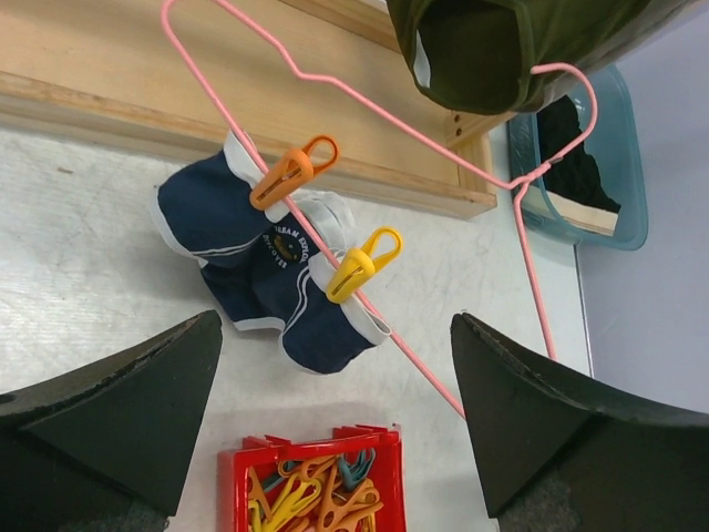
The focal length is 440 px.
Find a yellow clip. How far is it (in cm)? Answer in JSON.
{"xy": [358, 268], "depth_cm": 22.6}
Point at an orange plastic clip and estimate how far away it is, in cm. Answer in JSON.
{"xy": [294, 169], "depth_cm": 21.1}
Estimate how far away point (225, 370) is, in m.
0.38
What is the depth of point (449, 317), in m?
0.54
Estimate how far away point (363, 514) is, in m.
0.38
